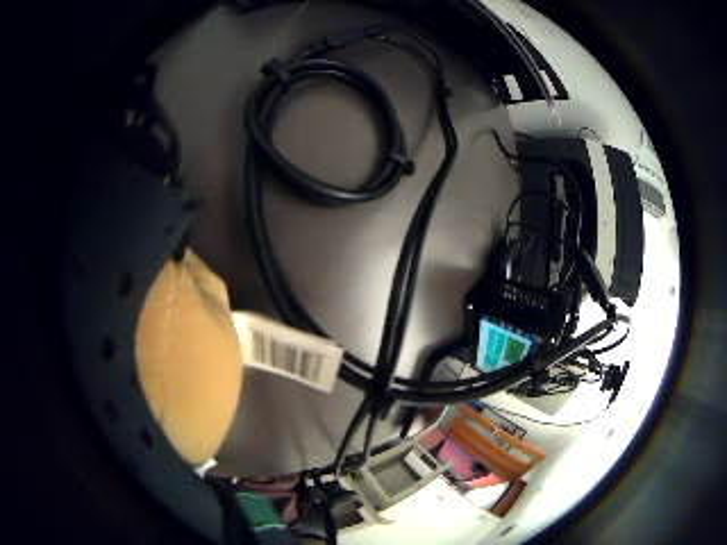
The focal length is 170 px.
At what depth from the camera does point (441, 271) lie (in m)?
0.14

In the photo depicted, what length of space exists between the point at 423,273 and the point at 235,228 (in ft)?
0.41

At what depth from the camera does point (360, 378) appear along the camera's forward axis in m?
0.06

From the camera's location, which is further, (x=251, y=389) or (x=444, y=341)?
(x=444, y=341)

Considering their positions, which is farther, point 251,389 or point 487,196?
point 487,196

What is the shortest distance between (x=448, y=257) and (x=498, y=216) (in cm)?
11.8

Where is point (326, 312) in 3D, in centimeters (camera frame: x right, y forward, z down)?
(-2.5, 9.5, 2.9)

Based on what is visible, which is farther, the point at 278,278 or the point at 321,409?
the point at 321,409

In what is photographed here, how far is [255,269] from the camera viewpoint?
73mm

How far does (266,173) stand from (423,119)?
11.8 cm

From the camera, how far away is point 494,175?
0.17 metres

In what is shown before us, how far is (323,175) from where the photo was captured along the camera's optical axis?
3.13 inches

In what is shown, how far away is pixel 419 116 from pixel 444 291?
0.15 metres

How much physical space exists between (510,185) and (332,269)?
0.28 metres

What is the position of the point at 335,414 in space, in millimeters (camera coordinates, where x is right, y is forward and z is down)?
(-30, 117, 135)

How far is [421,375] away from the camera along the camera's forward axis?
0.16 metres

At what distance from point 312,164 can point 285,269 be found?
0.05 meters

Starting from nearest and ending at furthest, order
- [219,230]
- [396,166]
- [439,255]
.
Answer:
[219,230], [396,166], [439,255]

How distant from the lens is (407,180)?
0.346 ft

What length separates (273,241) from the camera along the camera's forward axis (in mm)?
75

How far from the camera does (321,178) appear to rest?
79mm

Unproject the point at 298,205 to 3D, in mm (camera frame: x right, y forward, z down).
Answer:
(-34, 76, -27)

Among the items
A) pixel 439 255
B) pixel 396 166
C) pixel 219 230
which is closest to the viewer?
pixel 219 230
